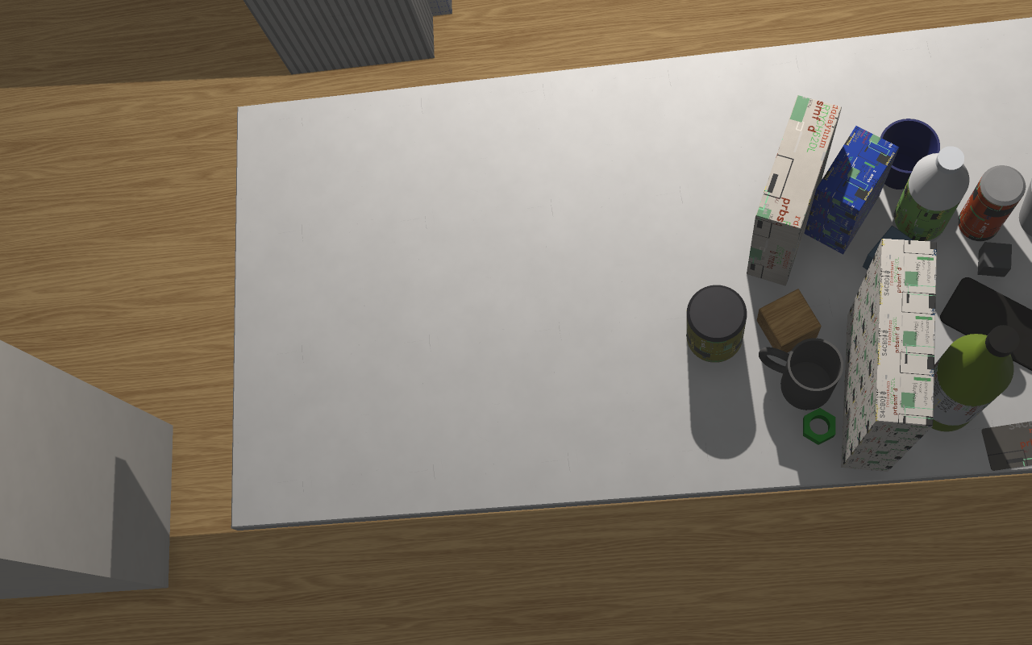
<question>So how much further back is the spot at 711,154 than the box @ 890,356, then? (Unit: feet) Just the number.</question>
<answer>1.3</answer>
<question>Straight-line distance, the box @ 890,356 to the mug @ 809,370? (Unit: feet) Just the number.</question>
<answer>1.0</answer>
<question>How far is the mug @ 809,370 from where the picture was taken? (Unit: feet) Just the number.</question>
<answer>5.1</answer>
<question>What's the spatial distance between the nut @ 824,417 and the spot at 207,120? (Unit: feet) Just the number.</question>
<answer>6.1</answer>
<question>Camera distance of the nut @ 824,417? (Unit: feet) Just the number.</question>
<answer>5.0</answer>
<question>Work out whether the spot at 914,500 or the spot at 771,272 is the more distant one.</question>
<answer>spot at 914,500</answer>
